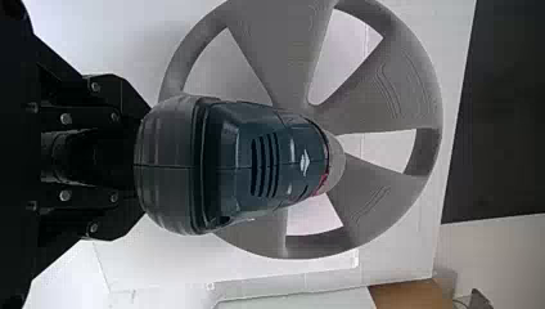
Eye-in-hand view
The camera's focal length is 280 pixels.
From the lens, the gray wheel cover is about 25 cm away.
